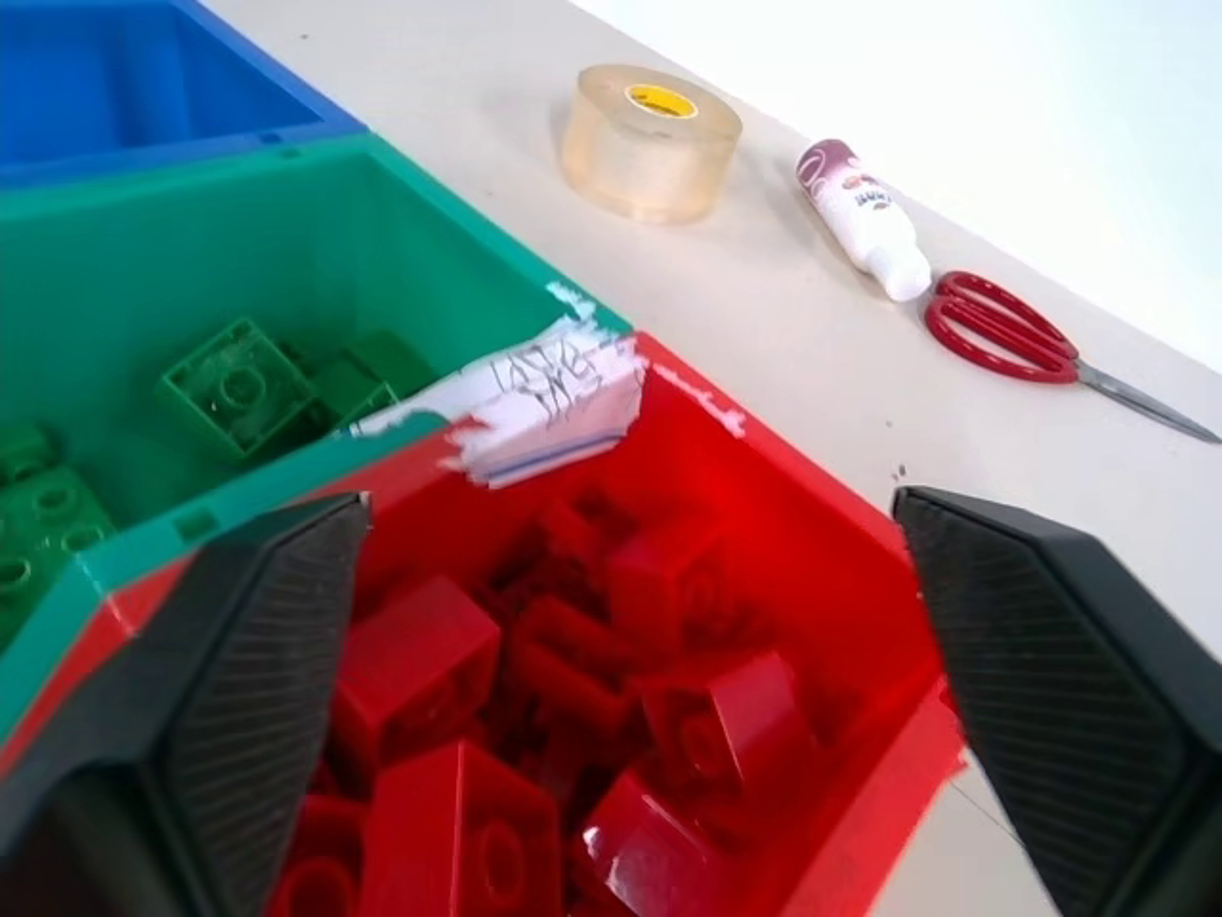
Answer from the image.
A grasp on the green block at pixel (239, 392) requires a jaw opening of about 3.6 cm.
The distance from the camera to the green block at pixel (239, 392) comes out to 22.6 cm.
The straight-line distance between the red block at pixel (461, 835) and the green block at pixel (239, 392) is 15.4 cm.
